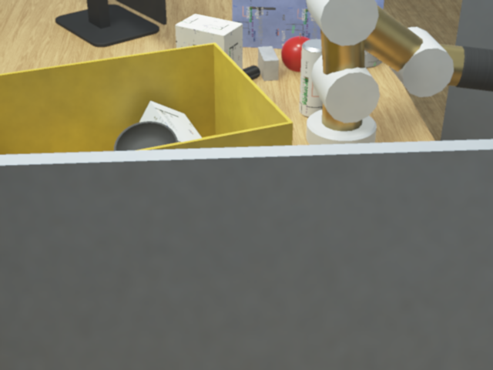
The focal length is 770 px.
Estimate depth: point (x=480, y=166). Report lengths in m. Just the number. 0.77
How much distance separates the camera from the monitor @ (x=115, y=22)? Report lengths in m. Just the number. 1.77
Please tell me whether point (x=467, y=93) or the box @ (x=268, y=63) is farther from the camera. point (x=467, y=93)
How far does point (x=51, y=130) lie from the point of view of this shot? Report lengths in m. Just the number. 1.21
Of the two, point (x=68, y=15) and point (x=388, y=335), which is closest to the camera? point (x=388, y=335)
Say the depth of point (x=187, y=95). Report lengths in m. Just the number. 1.27
